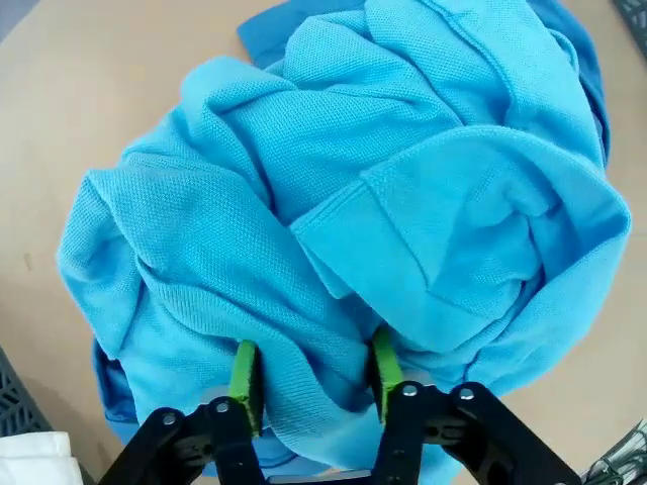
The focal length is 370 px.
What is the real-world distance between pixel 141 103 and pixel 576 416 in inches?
15.29

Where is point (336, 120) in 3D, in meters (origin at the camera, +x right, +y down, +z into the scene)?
(0.004, -0.042, 0.119)

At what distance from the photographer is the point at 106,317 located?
0.416 feet

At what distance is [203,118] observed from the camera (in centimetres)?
11.8

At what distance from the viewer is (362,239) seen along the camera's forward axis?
0.341ft

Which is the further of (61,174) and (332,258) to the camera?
(61,174)

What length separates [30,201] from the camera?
0.659 ft

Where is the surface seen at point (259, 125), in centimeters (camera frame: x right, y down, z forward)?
(-2.2, -4.1, 12.1)

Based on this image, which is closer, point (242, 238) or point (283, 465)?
point (242, 238)

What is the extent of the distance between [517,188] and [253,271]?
0.293ft

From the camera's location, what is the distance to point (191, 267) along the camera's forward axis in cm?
11.5

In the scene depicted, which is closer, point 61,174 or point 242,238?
point 242,238

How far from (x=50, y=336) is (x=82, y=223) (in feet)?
0.577

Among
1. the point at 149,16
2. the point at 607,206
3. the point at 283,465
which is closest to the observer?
the point at 607,206

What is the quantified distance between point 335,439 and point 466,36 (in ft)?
0.514

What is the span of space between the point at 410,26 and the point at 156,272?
0.130 meters

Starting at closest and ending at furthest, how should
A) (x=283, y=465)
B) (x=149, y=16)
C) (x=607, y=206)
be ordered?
(x=607, y=206)
(x=283, y=465)
(x=149, y=16)

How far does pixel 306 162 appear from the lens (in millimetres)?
122

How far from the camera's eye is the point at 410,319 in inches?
4.51

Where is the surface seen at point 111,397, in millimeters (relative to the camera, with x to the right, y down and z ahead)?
(-131, 94, 185)

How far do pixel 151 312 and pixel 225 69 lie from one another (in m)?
0.097

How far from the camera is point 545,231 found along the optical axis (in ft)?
0.366

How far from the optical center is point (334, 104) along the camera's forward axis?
0.119 m
